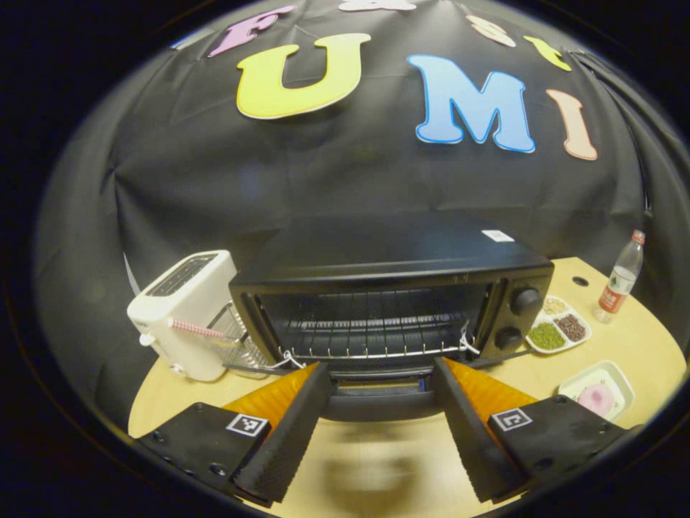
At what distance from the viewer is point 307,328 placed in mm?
348

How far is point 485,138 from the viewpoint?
38.9 cm

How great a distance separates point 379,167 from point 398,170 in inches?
1.63

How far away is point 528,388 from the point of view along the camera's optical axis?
0.194 meters

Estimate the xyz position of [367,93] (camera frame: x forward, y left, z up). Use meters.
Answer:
(0.378, -0.033, 0.413)

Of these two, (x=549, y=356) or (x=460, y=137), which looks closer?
(x=549, y=356)

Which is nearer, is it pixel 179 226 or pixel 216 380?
pixel 216 380

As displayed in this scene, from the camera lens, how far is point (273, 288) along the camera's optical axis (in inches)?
8.01

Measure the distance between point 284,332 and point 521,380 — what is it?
1.146 feet

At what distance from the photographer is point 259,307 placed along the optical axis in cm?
23.1

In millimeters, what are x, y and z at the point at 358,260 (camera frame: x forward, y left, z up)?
(218, -12, -2)

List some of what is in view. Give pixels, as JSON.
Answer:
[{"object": "table", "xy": [632, 345]}]

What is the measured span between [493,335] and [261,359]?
319 mm

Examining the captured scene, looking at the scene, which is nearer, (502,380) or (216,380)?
(502,380)

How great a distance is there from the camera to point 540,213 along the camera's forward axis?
0.439 metres

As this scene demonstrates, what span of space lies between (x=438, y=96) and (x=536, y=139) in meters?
0.292

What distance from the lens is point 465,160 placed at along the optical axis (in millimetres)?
419

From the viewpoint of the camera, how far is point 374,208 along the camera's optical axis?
1.571ft
